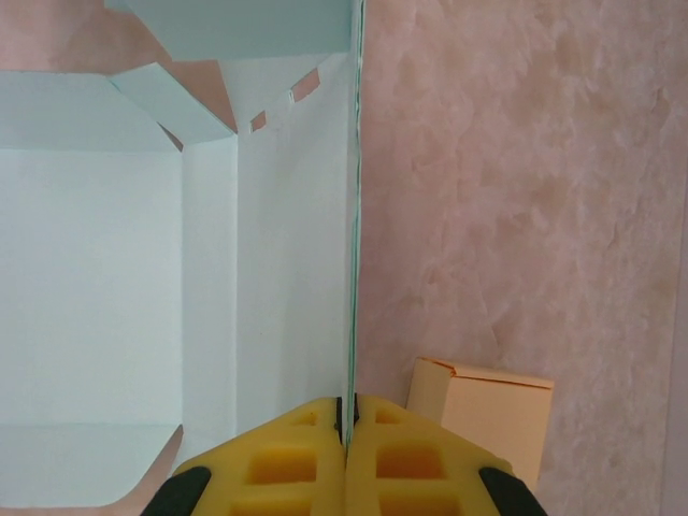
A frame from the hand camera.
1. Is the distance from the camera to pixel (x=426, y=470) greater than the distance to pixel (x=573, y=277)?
nope
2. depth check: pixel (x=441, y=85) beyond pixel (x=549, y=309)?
nope
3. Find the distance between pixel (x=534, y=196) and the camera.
14.5 inches
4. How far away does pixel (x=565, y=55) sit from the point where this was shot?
15.0 inches
